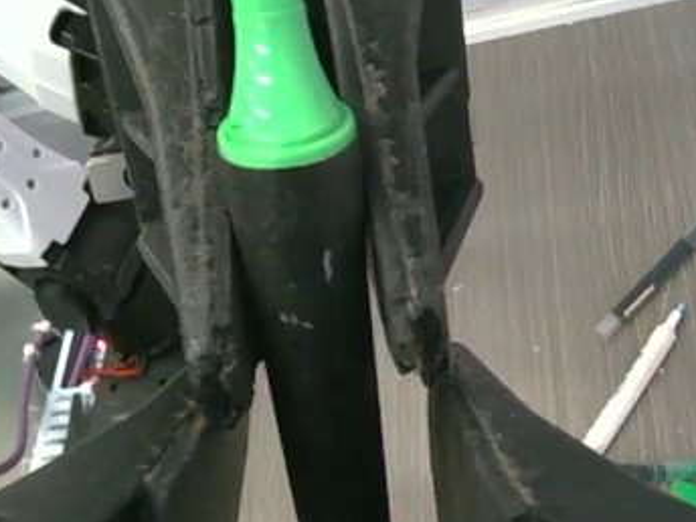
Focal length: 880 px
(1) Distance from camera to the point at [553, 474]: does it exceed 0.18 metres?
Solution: no
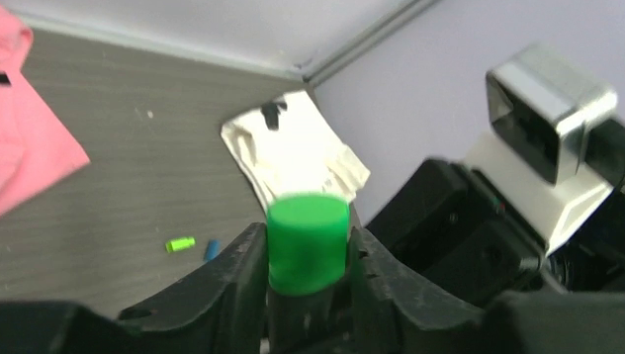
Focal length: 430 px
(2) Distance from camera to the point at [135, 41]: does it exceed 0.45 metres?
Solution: yes
